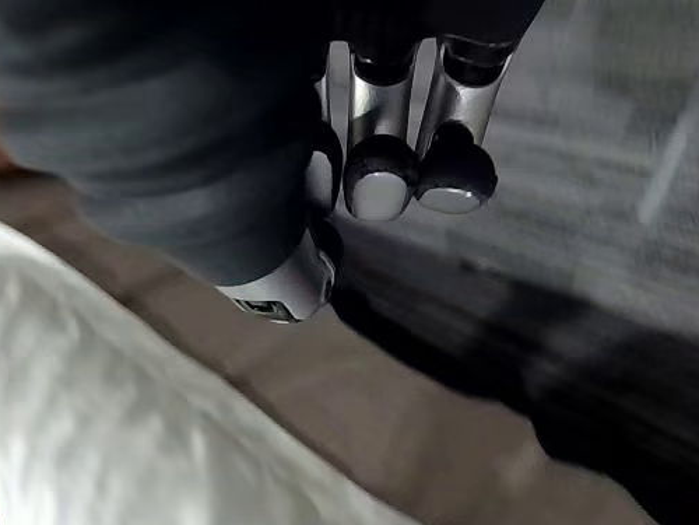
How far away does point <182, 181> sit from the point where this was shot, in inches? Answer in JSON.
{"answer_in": 2.3}
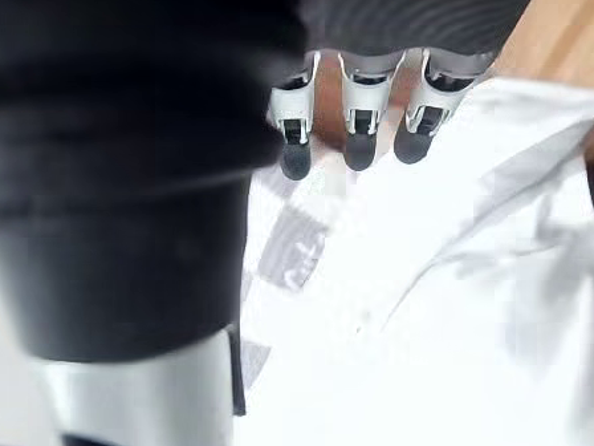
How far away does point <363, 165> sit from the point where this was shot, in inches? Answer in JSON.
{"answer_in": 7.3}
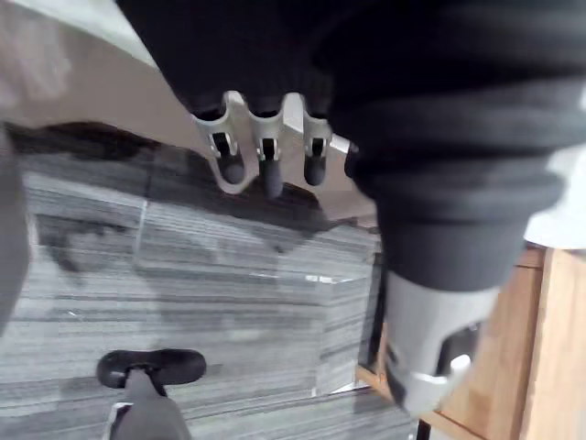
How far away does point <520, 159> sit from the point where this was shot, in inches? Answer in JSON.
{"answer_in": 1.9}
